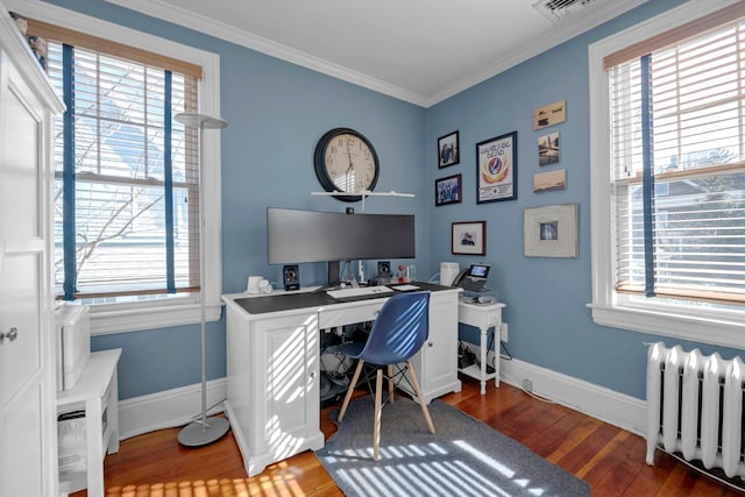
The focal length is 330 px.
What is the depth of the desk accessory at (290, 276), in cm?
233.8
